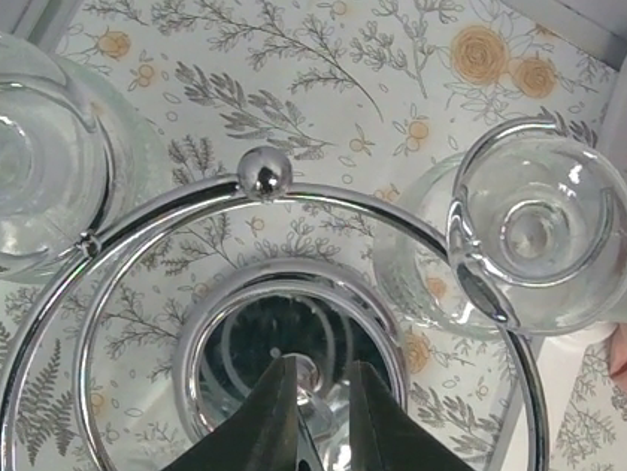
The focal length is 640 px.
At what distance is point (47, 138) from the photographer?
0.507 feet

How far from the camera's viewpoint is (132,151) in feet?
0.523

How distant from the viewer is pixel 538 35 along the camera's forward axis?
17.19 inches

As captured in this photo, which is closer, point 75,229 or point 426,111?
point 75,229

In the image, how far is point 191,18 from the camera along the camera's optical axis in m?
0.421

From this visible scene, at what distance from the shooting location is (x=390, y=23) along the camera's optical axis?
1.410 ft

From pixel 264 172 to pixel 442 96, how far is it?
0.297 m

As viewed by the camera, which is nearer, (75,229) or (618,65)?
(75,229)

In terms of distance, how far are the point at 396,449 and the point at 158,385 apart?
33.4 cm

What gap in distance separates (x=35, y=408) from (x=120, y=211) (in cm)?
29.0

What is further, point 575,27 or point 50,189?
point 575,27

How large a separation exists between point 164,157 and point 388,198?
0.144 m

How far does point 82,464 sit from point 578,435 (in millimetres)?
322

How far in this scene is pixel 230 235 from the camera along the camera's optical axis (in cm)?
41.0

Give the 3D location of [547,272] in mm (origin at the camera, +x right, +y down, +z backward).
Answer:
(66, 11, -178)

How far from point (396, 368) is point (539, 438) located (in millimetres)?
224

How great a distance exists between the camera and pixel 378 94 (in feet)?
1.394

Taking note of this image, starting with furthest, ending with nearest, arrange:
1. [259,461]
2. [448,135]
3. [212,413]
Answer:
1. [448,135]
2. [212,413]
3. [259,461]

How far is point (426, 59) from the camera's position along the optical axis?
16.90 inches

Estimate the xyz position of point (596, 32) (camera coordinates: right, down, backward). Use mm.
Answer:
(193, -138, -442)

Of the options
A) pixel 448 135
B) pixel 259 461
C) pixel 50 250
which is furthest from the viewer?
pixel 448 135

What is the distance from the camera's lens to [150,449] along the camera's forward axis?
1.295 ft

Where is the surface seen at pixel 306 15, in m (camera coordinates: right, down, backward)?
(-0.004, -0.140, -0.426)
